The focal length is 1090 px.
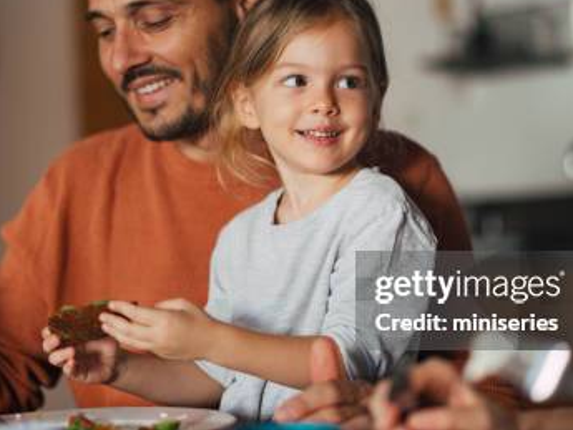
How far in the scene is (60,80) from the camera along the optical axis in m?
3.83

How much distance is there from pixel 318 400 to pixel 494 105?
4.26 meters

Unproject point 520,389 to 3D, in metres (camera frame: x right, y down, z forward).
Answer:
(0.22, 0.16, 1.03)

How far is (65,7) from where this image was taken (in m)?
3.84

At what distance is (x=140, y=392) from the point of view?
1406mm

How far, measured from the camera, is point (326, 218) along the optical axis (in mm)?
1397

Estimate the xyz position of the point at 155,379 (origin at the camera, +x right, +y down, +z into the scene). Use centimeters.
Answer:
(-17, 21, 141)

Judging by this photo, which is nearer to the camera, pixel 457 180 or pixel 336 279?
pixel 336 279

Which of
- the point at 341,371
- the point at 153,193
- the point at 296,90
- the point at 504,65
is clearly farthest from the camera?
the point at 504,65

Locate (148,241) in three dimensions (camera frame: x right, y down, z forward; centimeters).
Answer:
(-21, 4, 167)

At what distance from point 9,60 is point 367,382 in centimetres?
279

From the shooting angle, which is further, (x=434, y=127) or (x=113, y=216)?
(x=434, y=127)

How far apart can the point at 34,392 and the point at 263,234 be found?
0.51 metres

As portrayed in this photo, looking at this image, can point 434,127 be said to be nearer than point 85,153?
No

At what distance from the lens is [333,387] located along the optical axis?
1069 millimetres

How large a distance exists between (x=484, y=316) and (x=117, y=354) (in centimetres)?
48

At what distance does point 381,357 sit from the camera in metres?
1.26

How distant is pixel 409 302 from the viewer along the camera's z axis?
52.5 inches

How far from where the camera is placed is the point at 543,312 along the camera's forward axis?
1429 millimetres

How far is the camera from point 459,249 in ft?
5.22

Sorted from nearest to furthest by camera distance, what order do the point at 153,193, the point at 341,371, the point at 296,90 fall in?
the point at 341,371
the point at 296,90
the point at 153,193

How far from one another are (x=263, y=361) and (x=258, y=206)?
39cm

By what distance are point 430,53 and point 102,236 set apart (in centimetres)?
380
